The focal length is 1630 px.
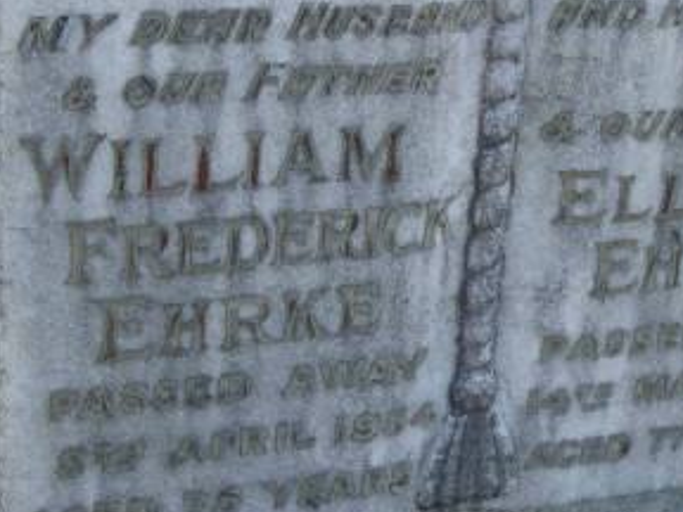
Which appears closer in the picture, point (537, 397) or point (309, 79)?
point (309, 79)

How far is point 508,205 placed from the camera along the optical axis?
188 centimetres

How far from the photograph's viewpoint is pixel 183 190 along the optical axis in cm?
171

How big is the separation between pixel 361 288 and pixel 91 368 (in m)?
0.31

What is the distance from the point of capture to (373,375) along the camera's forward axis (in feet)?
6.32

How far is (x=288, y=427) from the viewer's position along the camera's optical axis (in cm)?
192

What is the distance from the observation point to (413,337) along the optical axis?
6.31 ft

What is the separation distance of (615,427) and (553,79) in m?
0.52

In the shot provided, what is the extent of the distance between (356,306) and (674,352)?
46cm

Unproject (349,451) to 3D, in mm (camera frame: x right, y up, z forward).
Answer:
(10, -237, 1971)

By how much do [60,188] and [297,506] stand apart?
0.54 meters

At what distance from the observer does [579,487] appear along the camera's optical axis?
2.13m

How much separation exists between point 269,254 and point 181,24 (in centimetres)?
29

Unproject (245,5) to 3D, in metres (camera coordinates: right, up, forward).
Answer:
(-0.09, 0.25, 1.63)

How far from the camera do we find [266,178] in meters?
1.74

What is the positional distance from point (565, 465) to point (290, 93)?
0.69m

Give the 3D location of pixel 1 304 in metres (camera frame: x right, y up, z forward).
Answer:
(-0.35, -0.05, 1.73)

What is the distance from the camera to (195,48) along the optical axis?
1639mm

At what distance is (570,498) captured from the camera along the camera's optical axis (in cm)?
213
